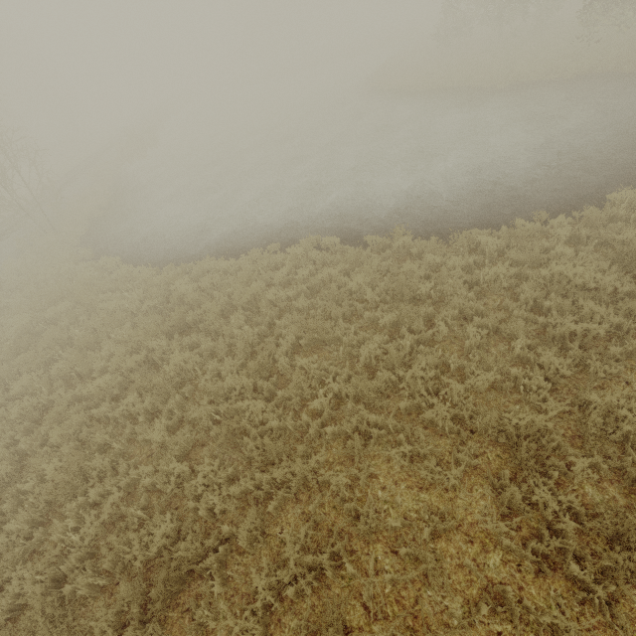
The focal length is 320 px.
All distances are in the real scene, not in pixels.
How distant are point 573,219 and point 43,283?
58.2 feet

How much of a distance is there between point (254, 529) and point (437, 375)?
3805 mm

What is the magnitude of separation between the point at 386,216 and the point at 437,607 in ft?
31.8

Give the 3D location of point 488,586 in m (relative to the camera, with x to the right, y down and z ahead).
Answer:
(1.97, 3.11, 3.68)

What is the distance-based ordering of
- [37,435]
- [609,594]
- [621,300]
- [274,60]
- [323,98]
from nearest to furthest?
[609,594]
[621,300]
[37,435]
[323,98]
[274,60]

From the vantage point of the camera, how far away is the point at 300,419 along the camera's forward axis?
5828mm

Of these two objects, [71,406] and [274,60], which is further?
[274,60]

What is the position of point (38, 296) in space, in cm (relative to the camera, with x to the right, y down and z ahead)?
(-1007, -77, 1145)

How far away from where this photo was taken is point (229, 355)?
24.7ft

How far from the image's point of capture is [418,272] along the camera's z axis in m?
7.33

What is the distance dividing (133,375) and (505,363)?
25.5ft

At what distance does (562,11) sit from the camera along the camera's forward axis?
27.6m

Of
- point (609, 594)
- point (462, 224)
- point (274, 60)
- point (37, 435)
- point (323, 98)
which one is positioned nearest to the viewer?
point (609, 594)

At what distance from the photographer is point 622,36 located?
17.5 metres

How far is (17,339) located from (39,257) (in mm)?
8521

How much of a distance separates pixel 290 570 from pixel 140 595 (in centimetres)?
231

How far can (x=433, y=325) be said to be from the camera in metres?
6.66

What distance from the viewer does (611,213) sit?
24.1 ft

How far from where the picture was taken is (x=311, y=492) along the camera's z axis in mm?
4887

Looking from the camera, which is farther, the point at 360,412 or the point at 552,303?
the point at 552,303

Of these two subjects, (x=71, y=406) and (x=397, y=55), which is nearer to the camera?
(x=71, y=406)

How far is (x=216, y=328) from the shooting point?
793 cm
